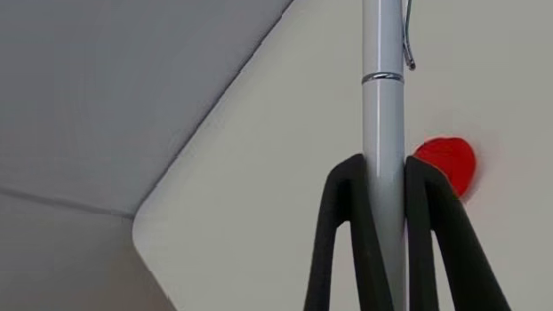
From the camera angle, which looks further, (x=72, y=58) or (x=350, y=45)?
(x=350, y=45)

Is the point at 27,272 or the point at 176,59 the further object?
the point at 27,272

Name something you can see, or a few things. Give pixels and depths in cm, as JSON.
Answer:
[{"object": "pen", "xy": [384, 15], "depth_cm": 12.0}]

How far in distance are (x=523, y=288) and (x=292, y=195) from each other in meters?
0.200

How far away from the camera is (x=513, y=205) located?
364 millimetres

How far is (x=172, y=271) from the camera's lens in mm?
535

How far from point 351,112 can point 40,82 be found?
0.231 meters

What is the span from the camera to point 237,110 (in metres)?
0.538

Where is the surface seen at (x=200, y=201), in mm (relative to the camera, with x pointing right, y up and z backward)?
(-68, -43, -537)

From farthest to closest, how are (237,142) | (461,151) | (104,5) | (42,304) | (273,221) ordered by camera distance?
(42,304) → (237,142) → (273,221) → (104,5) → (461,151)

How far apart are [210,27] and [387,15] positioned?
394 mm

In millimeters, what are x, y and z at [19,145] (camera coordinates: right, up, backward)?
(-192, 6, -460)

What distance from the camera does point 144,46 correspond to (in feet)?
1.554

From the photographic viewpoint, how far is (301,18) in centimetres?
52.1

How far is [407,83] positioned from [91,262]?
352 mm

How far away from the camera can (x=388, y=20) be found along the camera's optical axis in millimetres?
120

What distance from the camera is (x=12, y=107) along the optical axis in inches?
17.27

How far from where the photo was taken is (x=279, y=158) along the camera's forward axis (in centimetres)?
49.5
